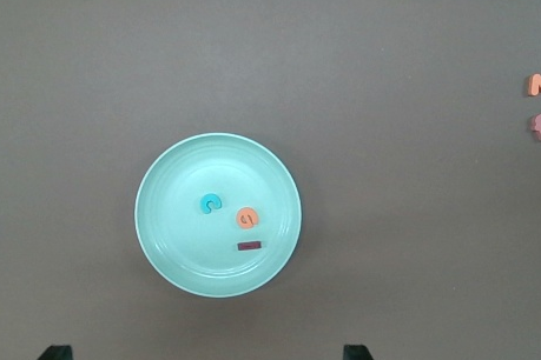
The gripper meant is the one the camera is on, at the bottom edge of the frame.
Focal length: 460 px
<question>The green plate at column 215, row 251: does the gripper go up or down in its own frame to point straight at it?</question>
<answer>down</answer>
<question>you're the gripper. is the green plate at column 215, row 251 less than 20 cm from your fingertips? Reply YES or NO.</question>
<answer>NO</answer>
